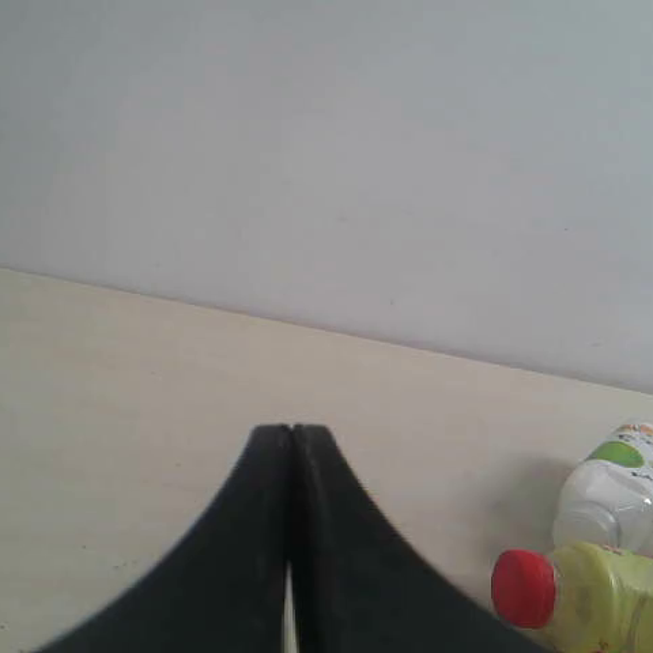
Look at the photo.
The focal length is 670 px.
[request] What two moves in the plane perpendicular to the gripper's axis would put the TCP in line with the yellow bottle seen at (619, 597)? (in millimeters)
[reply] 169 mm right, then 198 mm down
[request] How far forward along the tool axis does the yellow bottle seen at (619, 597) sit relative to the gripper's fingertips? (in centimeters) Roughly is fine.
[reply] 17 cm
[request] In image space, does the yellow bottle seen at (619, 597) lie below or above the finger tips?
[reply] below
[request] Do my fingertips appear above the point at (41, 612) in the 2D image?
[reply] yes
